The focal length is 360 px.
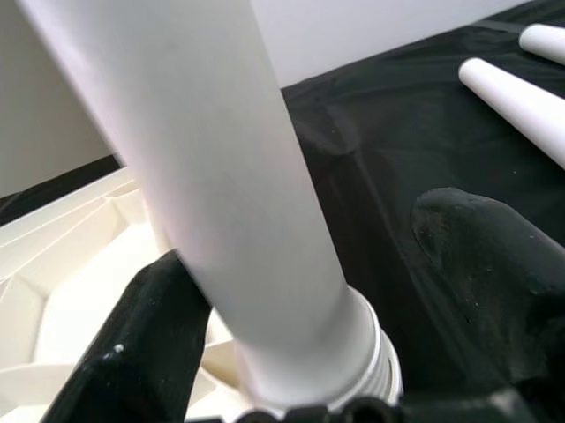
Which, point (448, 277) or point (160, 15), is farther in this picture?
point (448, 277)

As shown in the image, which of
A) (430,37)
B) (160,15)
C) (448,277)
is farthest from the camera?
(430,37)

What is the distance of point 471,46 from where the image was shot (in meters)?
0.415

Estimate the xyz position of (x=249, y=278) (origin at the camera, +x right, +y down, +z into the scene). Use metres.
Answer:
(-0.008, 0.016, 0.080)

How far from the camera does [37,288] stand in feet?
0.754

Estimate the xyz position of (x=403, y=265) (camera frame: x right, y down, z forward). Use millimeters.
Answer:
(60, 29, 177)

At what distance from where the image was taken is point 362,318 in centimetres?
10.3

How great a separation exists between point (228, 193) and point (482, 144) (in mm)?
264

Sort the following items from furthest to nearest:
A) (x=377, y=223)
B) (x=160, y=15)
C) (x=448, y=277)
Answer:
(x=377, y=223) > (x=448, y=277) > (x=160, y=15)

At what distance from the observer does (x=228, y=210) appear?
0.071m

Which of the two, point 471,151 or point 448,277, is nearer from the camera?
point 448,277

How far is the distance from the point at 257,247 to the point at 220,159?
21 mm

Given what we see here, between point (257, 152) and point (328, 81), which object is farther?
point (328, 81)

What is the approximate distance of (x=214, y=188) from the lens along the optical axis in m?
0.069

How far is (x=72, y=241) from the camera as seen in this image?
0.815 feet

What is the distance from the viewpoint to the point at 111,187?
0.921 feet

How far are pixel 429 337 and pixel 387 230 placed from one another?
7.1 cm

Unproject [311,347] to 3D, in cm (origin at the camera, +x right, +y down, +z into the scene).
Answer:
(0.7, 3.5, 9.0)

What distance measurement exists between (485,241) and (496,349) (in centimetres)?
2.1

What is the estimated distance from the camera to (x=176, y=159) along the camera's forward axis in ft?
0.215

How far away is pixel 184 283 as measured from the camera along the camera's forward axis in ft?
0.249

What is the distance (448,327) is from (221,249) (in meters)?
0.113

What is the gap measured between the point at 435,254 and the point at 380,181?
0.529ft
